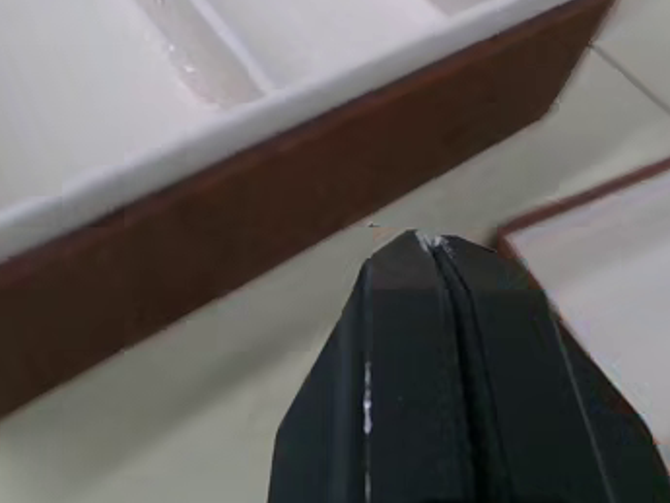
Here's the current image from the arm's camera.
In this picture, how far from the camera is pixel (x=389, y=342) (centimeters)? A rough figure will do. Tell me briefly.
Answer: From the viewpoint of this photo, pixel (x=389, y=342) is 7 cm away.
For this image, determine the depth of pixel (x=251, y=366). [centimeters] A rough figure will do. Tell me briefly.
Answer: Pixel (x=251, y=366) has a depth from the camera of 18 cm.
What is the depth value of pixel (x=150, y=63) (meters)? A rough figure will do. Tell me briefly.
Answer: Pixel (x=150, y=63) lies at roughly 0.22 m from the camera.
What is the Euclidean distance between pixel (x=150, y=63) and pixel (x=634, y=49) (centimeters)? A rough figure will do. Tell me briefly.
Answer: The straight-line distance between pixel (x=150, y=63) and pixel (x=634, y=49) is 16 cm.
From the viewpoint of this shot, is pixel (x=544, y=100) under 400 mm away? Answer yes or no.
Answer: yes
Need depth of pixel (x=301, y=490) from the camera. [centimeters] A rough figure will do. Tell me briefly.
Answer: The z-distance from the camera to pixel (x=301, y=490) is 6 cm.
